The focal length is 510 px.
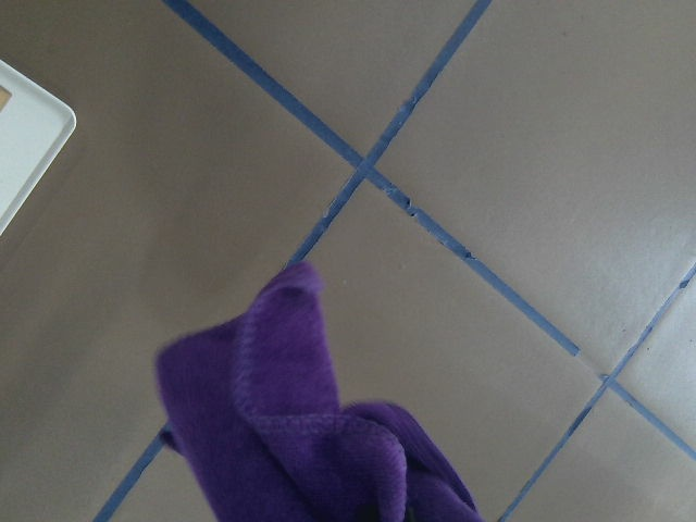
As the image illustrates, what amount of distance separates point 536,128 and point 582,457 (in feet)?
1.321

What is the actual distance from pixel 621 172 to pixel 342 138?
0.290 meters

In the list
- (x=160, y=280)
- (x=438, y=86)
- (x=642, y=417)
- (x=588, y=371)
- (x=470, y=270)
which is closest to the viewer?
(x=160, y=280)

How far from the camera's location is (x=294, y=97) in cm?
34.9

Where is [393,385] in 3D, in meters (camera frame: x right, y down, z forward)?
(0.041, 0.111, 0.461)

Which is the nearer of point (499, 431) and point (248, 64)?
point (248, 64)

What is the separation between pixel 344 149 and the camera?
37.5 cm

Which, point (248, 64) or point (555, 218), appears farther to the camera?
point (555, 218)

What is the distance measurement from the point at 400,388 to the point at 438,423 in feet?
0.217

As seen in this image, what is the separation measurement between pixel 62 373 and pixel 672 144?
22.55 inches

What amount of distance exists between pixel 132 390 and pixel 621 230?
0.472m

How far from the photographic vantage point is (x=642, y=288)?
0.548 meters

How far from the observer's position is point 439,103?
1.285 ft

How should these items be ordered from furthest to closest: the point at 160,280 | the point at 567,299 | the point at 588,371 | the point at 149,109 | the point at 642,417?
1. the point at 642,417
2. the point at 588,371
3. the point at 567,299
4. the point at 160,280
5. the point at 149,109

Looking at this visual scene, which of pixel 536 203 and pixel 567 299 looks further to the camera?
pixel 567 299

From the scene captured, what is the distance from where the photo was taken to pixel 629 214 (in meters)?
0.506

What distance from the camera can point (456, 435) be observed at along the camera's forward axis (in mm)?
511

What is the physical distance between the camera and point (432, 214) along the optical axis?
420 mm

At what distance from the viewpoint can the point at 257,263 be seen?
376 millimetres

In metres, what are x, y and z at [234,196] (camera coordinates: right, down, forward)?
(-0.080, -0.048, 0.355)

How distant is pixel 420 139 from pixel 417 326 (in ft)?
0.534

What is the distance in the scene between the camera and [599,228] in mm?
497

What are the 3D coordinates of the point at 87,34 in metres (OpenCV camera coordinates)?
(-0.152, -0.134, 0.294)
